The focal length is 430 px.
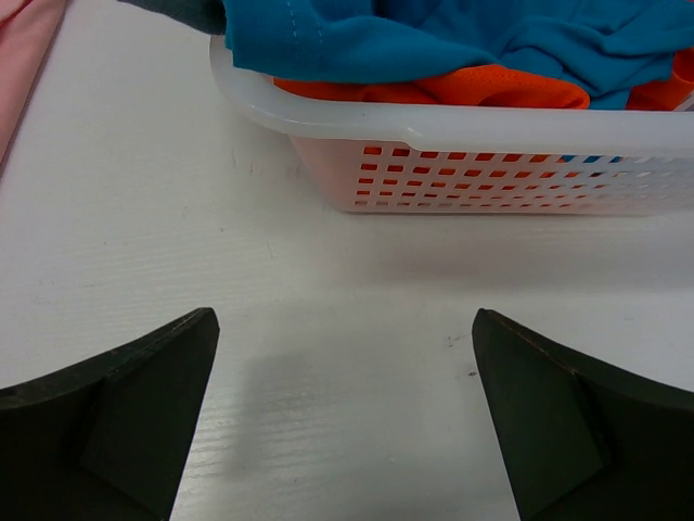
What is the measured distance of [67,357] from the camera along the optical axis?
19.3 cm

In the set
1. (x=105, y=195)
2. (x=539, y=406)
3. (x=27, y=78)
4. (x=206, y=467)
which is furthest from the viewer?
(x=27, y=78)

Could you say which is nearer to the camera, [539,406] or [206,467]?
[539,406]

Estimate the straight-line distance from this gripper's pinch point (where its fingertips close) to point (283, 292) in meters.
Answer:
0.070

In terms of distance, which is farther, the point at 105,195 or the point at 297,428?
the point at 105,195

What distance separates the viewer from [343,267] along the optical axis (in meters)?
0.220

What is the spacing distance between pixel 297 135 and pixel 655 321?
20.3cm

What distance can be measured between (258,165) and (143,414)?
0.577ft

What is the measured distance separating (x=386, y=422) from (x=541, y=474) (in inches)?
3.74

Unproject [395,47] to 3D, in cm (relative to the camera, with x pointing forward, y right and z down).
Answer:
(12.3, 1.5, -6.1)

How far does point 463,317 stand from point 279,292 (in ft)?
0.300

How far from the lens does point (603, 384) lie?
7.9 cm

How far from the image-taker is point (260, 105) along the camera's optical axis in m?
0.126

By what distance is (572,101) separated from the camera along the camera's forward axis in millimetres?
138

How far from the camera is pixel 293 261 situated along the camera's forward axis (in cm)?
22.1

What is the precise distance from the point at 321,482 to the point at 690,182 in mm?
203

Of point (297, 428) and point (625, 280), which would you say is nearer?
point (297, 428)

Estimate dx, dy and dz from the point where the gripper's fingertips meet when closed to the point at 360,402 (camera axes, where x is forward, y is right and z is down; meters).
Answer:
(0.040, 0.008, 0.043)

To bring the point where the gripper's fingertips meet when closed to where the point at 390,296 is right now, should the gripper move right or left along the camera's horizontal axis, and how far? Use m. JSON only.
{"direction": "right", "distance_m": 0.024}

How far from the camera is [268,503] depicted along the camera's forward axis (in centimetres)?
16.9

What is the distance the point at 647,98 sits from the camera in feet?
0.775

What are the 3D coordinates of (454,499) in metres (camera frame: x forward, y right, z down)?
(0.172, 0.045, 0.098)

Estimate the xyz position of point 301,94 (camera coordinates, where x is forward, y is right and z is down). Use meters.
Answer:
(0.130, -0.013, -0.050)

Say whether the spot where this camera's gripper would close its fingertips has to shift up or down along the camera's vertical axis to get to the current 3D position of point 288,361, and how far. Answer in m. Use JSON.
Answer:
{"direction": "down", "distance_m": 0.027}

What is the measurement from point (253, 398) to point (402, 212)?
0.119 meters

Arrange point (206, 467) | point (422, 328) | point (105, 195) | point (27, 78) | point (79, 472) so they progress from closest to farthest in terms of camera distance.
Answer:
1. point (79, 472)
2. point (206, 467)
3. point (422, 328)
4. point (105, 195)
5. point (27, 78)

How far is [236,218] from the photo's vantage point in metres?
0.231
